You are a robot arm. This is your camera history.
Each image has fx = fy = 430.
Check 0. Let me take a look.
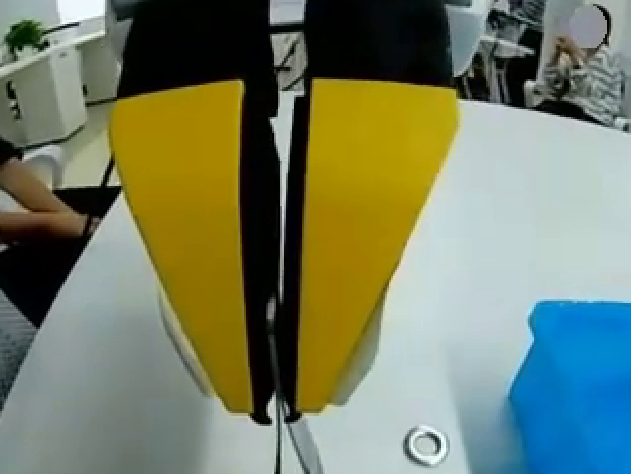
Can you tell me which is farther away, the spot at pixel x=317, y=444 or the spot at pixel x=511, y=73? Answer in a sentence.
Of the spot at pixel x=317, y=444 and the spot at pixel x=511, y=73, the more distant from the viewpoint is the spot at pixel x=511, y=73.
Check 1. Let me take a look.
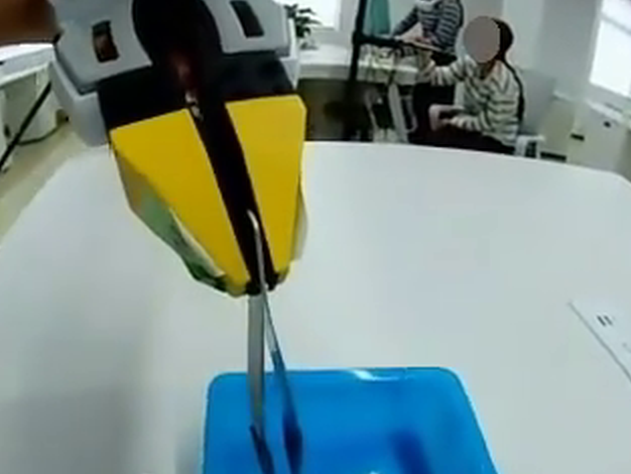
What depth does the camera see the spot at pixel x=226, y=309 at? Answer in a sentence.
The spot at pixel x=226, y=309 is at a depth of 31 centimeters.
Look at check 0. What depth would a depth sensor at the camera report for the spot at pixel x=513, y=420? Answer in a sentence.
Relative to the camera, the spot at pixel x=513, y=420 sits at a depth of 17 centimeters.
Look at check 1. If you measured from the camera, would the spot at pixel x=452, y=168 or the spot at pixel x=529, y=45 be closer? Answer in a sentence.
In the comparison between the spot at pixel x=452, y=168 and the spot at pixel x=529, y=45, the closer to the camera is the spot at pixel x=452, y=168.
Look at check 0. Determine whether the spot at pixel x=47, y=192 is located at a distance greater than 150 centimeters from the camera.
no
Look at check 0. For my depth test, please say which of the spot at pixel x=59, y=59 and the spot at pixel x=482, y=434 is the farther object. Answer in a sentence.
Out of the spot at pixel x=59, y=59 and the spot at pixel x=482, y=434, the one further from the camera is the spot at pixel x=59, y=59.
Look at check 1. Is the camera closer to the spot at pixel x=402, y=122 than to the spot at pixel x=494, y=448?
no
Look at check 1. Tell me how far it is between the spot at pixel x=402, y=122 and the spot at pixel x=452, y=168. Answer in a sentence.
The actual distance between the spot at pixel x=402, y=122 and the spot at pixel x=452, y=168 is close to 175 centimeters.
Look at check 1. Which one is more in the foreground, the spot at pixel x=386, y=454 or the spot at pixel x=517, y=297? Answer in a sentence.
Of the spot at pixel x=386, y=454 and the spot at pixel x=517, y=297, nearest the camera position is the spot at pixel x=386, y=454.
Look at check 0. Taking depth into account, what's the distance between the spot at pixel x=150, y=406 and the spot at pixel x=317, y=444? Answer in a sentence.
The 3D distance between the spot at pixel x=150, y=406 and the spot at pixel x=317, y=444 comes to 8 centimeters.
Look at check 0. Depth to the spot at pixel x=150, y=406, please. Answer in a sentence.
The spot at pixel x=150, y=406 appears at a camera distance of 17 centimeters.
